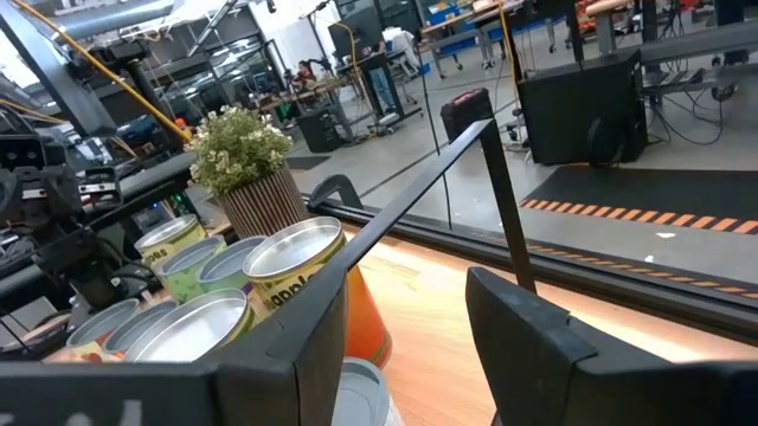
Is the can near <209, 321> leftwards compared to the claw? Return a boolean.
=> True
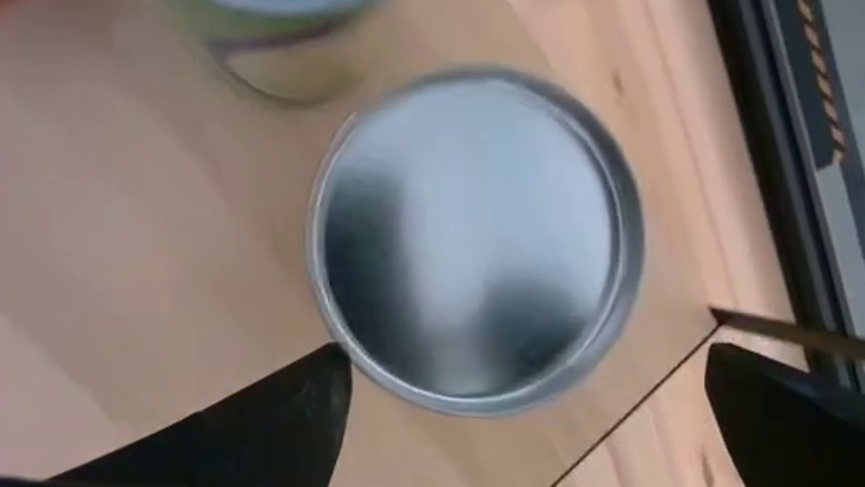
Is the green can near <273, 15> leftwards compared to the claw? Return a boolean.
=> True
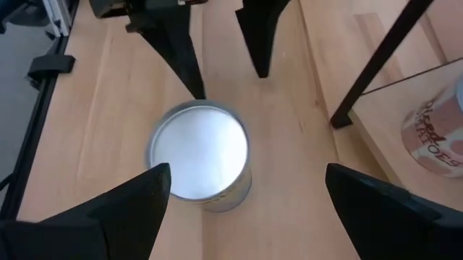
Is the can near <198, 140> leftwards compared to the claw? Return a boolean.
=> True
